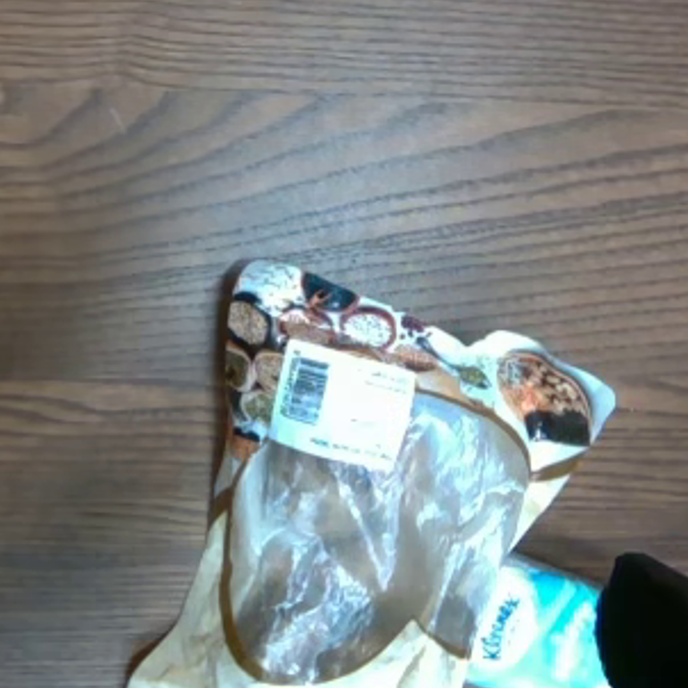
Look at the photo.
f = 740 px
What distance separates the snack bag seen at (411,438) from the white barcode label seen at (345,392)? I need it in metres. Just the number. 0.030
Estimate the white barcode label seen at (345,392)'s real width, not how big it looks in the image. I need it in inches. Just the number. 1.9
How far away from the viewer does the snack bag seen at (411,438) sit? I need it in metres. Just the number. 0.272
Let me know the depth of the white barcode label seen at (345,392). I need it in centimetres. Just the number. 27.1
